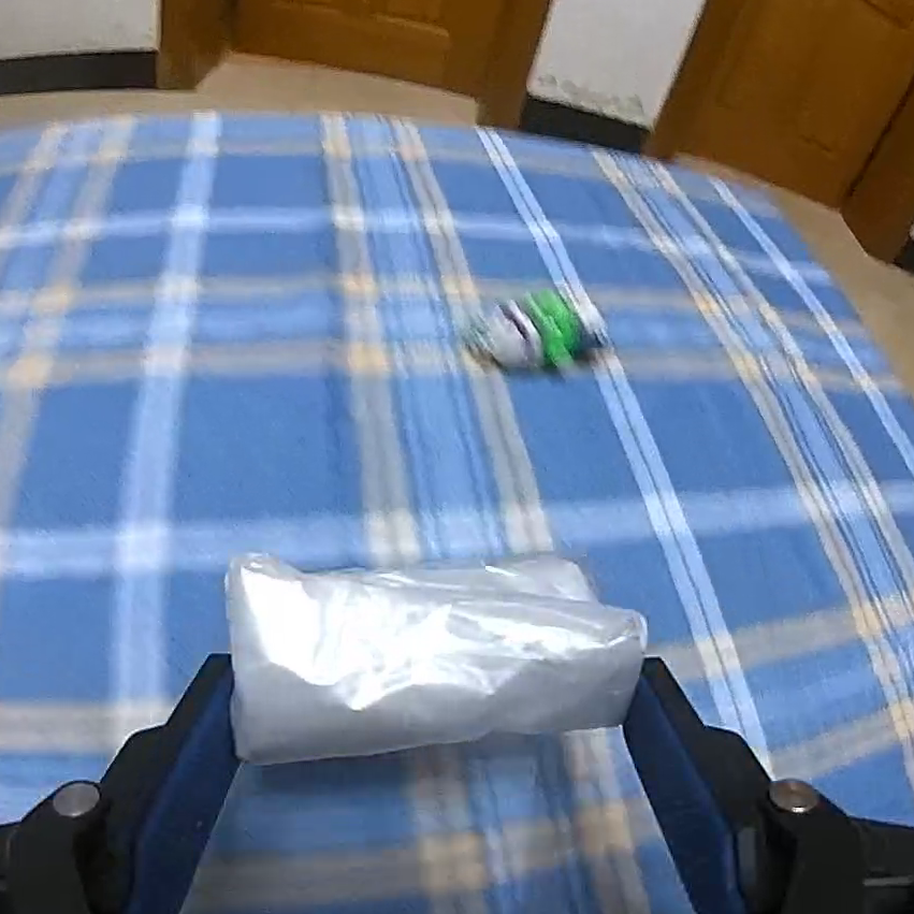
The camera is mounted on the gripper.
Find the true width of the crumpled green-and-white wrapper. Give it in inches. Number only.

1.1

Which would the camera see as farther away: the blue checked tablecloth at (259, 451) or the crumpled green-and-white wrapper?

crumpled green-and-white wrapper

